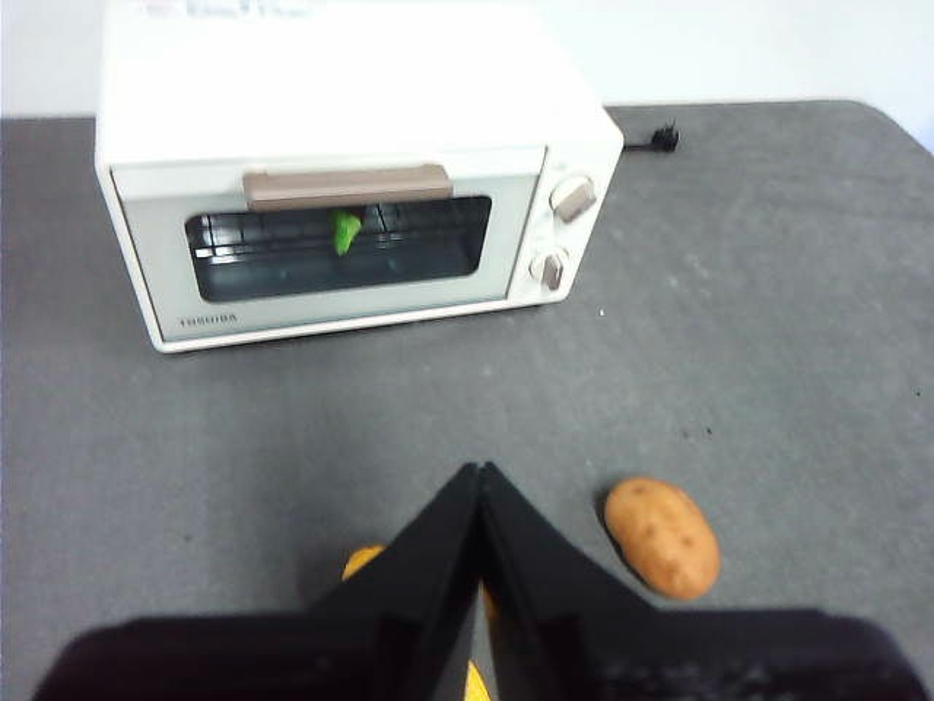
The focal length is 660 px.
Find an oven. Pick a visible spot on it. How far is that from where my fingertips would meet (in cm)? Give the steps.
Where the fingertips would meet: pixel (483, 510), depth ≈ 12.3 cm
Oven: pixel (352, 88), depth ≈ 48.0 cm
Ahead = object depth − fingertip depth = 48.0 − 12.3 = 35.7 cm
Right of the fingertips ≈ -9.2 cm
Down from the fingertips ≈ -22.0 cm
Total distance = √(ahead² + right² + down²) = √(35.7² + (-9.2)² + (-22.0)²) = 42.9 cm
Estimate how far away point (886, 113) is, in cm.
107.1
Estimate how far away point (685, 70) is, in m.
0.949
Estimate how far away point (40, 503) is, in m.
0.463
